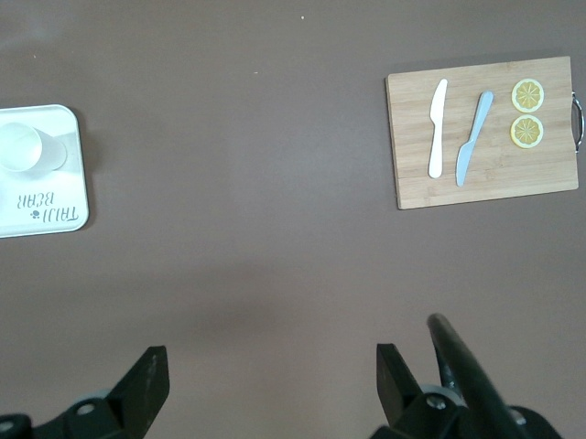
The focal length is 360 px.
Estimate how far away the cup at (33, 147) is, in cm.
56.9
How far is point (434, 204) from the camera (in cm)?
63.1
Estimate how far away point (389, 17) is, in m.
0.623
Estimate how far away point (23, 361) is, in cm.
63.0
